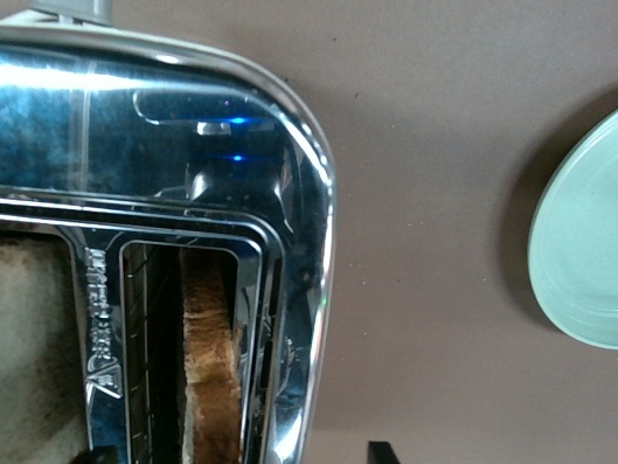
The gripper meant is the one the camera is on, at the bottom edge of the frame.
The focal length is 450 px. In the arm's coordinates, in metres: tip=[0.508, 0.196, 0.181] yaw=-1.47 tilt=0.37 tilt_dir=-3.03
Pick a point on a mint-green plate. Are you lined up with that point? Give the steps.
Mint-green plate: at (588, 227)
Where the gripper would land: (246, 440)
Gap right in the picture ≈ 0.237 m
Gap up in the picture ≈ 0.020 m
Picture right, in the arm's axes = (cos(yaw), sin(yaw)) = (cos(-1.47), sin(-1.47)) = (0.101, -0.995)
Picture up, in the arm's axes = (-sin(yaw), cos(yaw)) = (0.995, 0.101)
Move = gap right × picture right + gap up × picture up = 0.237 × (0.101, -0.995) + 0.020 × (0.995, 0.101) = (0.044, -0.234) m
Target = tip + move = (0.508, 0.196) + (0.044, -0.234) = (0.552, -0.038) m
Distance to move = √(0.044² + (-0.234)²) = 0.238 m
Lined up (within 0.02 m)? 0.238 ≥ 0.02, so no
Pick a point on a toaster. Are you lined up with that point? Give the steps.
Toaster: at (133, 146)
Where the gripper would land: (246, 440)
Gap right in the picture ≈ -0.026 m
Gap up in the picture ≈ 0.108 m
Picture right, in the arm's axes = (cos(yaw), sin(yaw)) = (cos(-1.47), sin(-1.47)) = (0.101, -0.995)
Picture up, in the arm's axes = (-sin(yaw), cos(yaw)) = (0.995, 0.101)
Move = gap right × picture right + gap up × picture up = -0.026 × (0.101, -0.995) + 0.108 × (0.995, 0.101) = (0.105, 0.037) m
Target = tip + move = (0.508, 0.196) + (0.105, 0.037) = (0.613, 0.233) m
Distance to move = √(0.105² + 0.037²) = 0.111 m
Lined up (within 0.02 m)? 0.111 ≥ 0.02, so no
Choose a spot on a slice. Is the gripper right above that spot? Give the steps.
Slice: at (212, 438)
Where the gripper would land: (246, 440)
Gap right in the picture ≈ -0.006 m
Gap up in the picture ≈ 0.036 m
Picture right, in the arm's axes = (cos(yaw), sin(yaw)) = (cos(-1.47), sin(-1.47)) = (0.101, -0.995)
Picture up, in the arm's axes = (-sin(yaw), cos(yaw)) = (0.995, 0.101)
Move = gap right × picture right + gap up × picture up = -0.006 × (0.101, -0.995) + 0.036 × (0.995, 0.101) = (0.035, 0.010) m
Target = tip + move = (0.508, 0.196) + (0.035, 0.010) = (0.543, 0.206) m
Distance to move = √(0.035² + 0.010²) = 0.036 m
Lined up (within 0.02 m)? 0.036 ≥ 0.02, so no
